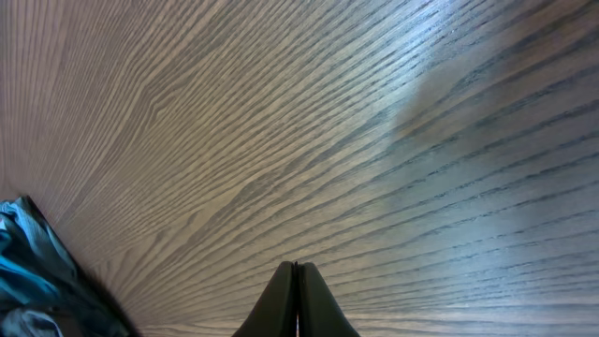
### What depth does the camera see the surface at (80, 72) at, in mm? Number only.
262

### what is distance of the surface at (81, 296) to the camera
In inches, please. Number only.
19.4

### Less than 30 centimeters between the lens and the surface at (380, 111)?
yep

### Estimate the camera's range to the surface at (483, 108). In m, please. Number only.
0.126

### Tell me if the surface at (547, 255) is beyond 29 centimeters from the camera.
nope

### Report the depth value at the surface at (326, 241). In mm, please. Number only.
202

